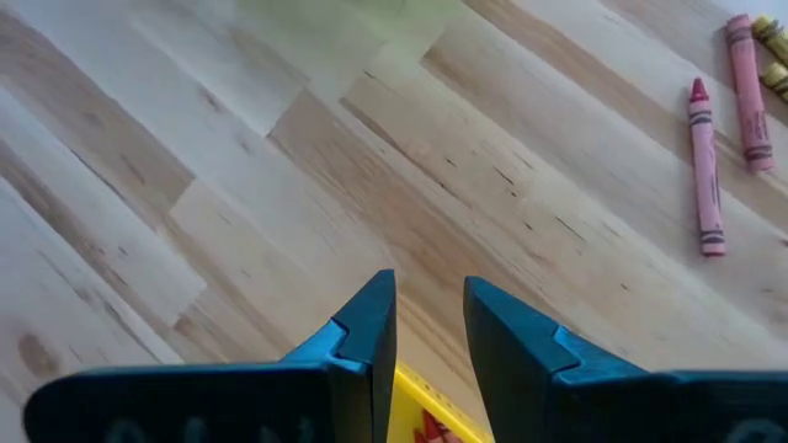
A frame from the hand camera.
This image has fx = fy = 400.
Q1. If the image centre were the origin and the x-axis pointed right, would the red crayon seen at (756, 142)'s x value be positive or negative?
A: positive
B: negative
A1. A

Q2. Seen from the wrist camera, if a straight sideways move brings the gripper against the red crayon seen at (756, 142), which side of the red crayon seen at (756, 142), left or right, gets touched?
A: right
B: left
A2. B

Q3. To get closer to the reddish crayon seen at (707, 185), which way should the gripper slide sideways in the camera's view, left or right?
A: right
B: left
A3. A

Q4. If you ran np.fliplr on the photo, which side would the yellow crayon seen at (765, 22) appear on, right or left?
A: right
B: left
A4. B

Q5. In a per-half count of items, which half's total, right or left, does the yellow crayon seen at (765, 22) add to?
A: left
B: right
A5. B

